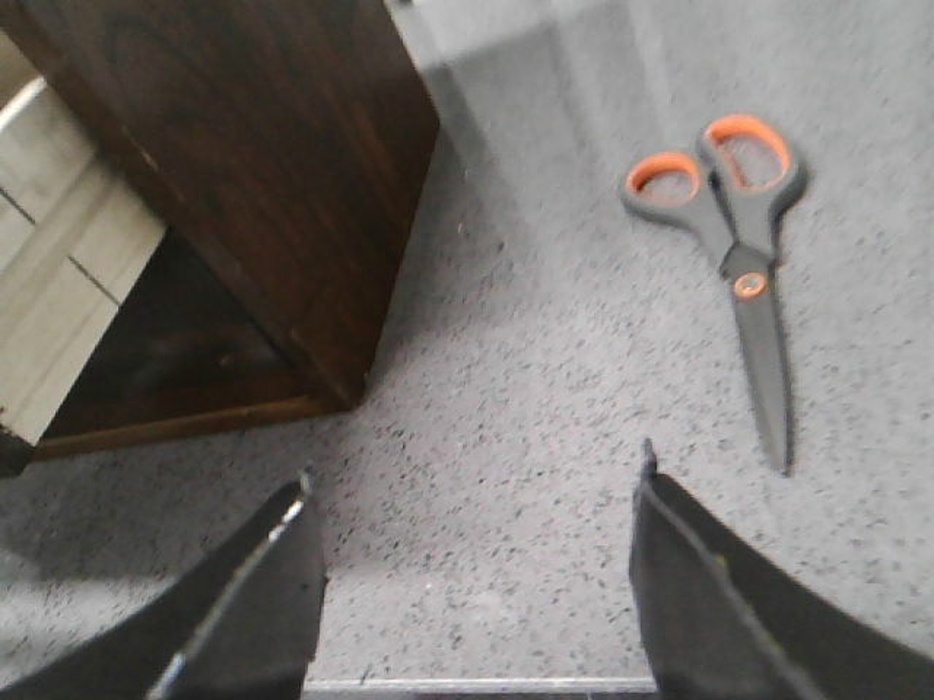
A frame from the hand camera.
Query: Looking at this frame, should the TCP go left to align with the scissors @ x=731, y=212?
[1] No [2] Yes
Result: 1
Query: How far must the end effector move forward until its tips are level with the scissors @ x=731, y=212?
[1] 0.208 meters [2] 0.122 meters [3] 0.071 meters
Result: 1
